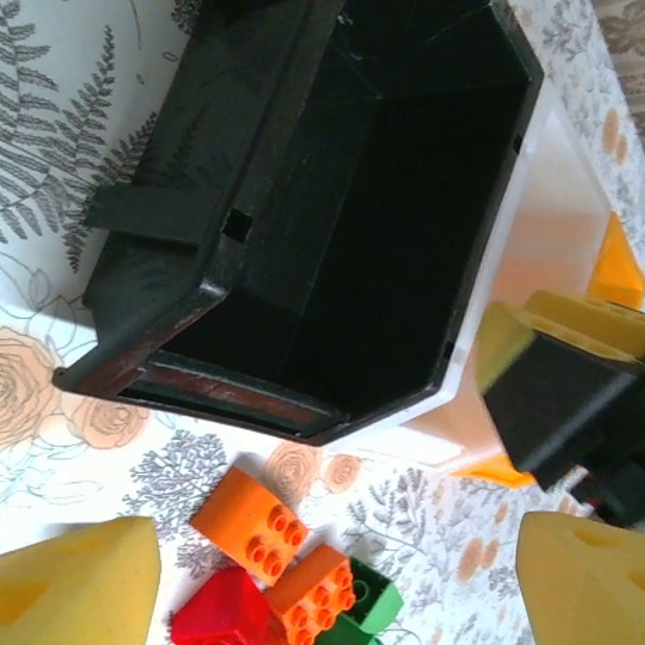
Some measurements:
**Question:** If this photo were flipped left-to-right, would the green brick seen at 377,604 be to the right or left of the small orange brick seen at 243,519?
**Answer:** left

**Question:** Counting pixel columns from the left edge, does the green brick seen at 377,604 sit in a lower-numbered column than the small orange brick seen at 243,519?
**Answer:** no

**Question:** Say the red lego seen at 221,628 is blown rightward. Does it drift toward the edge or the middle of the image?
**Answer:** the middle

